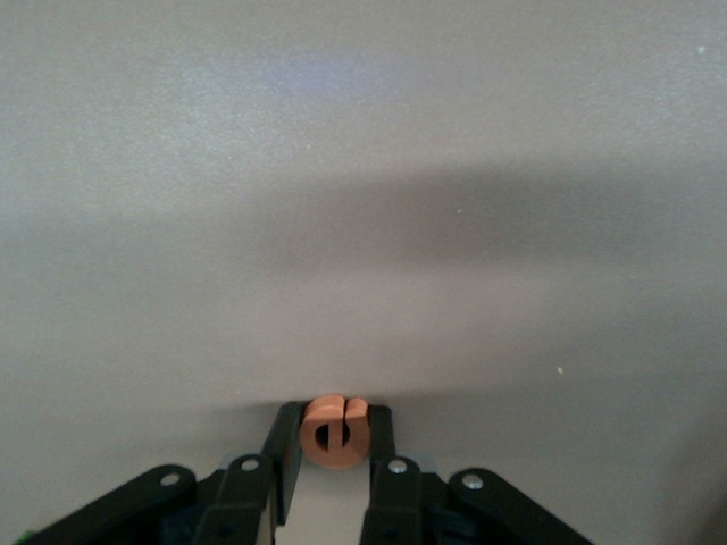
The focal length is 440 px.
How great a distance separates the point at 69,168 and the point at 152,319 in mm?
56

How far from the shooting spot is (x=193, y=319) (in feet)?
0.501

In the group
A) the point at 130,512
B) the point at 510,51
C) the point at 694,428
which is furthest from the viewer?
the point at 694,428

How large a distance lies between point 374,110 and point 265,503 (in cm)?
11.2

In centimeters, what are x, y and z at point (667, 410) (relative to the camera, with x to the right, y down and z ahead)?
(10.5, 4.8, 15.2)

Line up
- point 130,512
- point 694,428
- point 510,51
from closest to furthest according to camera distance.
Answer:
point 130,512
point 510,51
point 694,428

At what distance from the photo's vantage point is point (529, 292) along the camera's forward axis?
0.475ft

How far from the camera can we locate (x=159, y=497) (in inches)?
4.05

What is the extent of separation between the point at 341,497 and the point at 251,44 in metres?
0.160

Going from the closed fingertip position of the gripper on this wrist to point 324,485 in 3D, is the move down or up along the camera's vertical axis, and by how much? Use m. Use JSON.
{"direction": "down", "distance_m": 0.020}

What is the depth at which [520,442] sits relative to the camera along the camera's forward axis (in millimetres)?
157

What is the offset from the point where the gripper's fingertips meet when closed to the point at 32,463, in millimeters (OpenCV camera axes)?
(-119, 14, 6)

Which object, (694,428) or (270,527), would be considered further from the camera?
(694,428)

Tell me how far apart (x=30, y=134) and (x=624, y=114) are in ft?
0.613

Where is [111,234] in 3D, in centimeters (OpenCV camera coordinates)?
(-8.6, -1.3, 14.7)

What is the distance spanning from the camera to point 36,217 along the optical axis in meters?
0.147

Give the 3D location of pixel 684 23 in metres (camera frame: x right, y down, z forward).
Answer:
(0.091, -0.072, 0.125)

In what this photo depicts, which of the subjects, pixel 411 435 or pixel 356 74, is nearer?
pixel 356 74

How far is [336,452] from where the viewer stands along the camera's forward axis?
0.151m

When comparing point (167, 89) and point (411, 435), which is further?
point (411, 435)

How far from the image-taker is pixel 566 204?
0.452 feet

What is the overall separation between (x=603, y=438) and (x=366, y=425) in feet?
0.279

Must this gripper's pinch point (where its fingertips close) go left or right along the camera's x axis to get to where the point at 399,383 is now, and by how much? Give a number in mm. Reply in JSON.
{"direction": "right", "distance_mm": 22}

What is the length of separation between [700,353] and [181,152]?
18.4cm

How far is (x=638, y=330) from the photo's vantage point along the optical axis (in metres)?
0.146

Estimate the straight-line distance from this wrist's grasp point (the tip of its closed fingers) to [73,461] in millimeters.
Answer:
104

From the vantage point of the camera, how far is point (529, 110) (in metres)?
0.132
